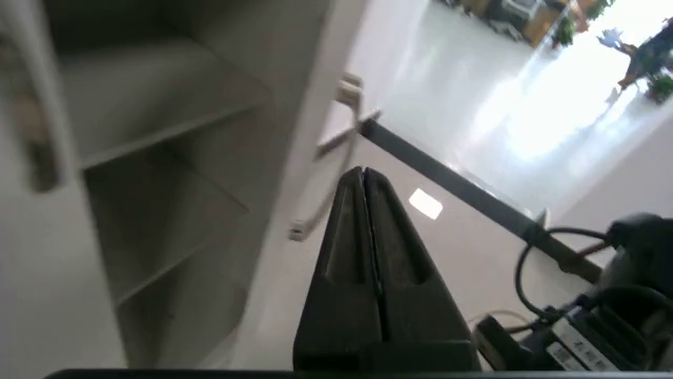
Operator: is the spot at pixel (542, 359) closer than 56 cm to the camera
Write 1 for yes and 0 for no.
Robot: 1
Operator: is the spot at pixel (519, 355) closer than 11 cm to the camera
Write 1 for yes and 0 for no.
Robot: 0
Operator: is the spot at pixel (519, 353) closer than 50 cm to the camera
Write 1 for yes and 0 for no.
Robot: 1
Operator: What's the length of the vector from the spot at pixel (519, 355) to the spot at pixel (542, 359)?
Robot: I'd say 1.5 cm.
